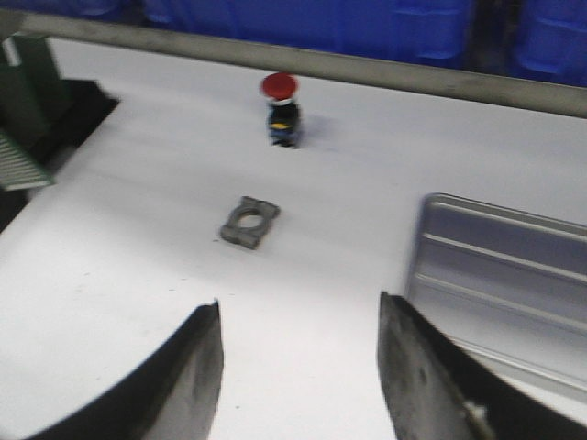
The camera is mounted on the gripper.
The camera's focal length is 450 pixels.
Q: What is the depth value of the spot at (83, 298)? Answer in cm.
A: 40.7 cm
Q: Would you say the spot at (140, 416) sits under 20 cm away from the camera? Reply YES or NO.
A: YES
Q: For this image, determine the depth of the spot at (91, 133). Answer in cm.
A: 54.8 cm
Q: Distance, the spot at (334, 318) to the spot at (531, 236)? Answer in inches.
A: 7.6 in
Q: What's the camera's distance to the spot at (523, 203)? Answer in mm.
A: 432 mm
